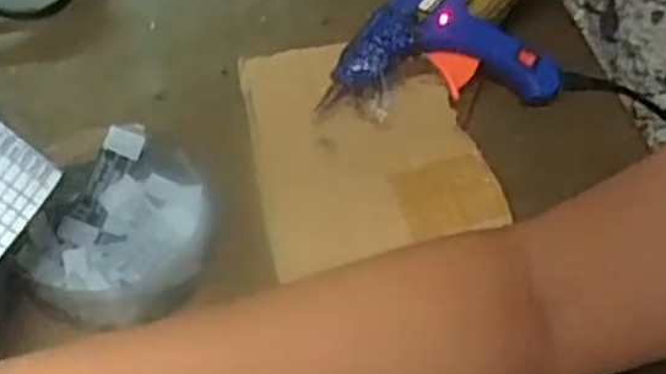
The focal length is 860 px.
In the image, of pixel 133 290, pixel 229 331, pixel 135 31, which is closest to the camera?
pixel 229 331

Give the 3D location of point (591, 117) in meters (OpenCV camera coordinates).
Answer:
(0.154, -0.042, 0.504)

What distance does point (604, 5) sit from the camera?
23.35 inches

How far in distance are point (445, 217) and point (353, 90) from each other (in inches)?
3.53

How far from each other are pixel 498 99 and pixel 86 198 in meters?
0.237

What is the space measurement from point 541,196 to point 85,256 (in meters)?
0.251

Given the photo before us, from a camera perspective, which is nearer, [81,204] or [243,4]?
[81,204]

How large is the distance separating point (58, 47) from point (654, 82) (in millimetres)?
400

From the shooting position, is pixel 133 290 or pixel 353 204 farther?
pixel 353 204

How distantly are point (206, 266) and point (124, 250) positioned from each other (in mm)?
41

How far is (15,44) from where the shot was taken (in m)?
0.566

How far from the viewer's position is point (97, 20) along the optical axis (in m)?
0.583

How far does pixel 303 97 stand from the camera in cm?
51.5

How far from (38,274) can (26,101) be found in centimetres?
14.2

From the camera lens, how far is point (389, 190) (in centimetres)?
47.8

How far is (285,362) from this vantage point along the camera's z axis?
341 mm

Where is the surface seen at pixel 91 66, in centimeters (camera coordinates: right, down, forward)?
(-15.4, -7.7, 56.1)

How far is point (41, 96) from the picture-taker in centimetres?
53.8

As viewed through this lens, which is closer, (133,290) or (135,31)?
(133,290)

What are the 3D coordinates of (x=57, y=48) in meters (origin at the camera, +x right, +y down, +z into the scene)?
(-0.178, -0.090, 0.568)

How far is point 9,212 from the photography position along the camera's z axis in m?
0.374

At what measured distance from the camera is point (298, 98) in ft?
1.689

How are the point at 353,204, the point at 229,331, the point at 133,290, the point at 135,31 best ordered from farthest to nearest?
the point at 135,31
the point at 353,204
the point at 133,290
the point at 229,331
